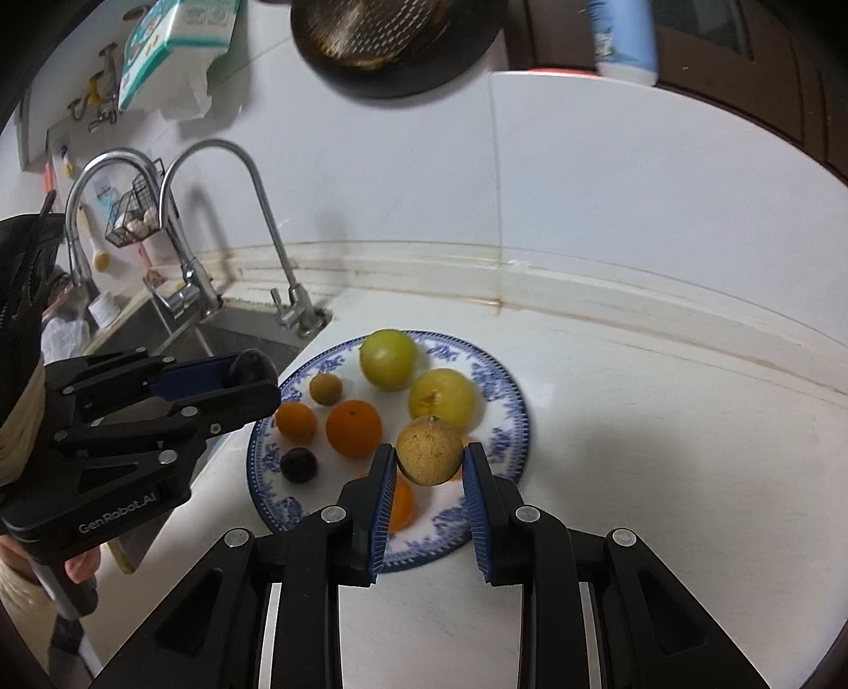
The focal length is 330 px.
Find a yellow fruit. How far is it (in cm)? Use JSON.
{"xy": [443, 393], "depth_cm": 20.9}
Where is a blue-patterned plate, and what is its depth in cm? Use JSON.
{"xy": [440, 529], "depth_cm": 17.5}
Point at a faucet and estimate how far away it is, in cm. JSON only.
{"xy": [298, 312], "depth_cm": 36.1}
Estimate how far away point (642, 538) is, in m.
0.154
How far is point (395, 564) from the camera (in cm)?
15.9
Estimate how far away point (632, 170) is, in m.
0.206
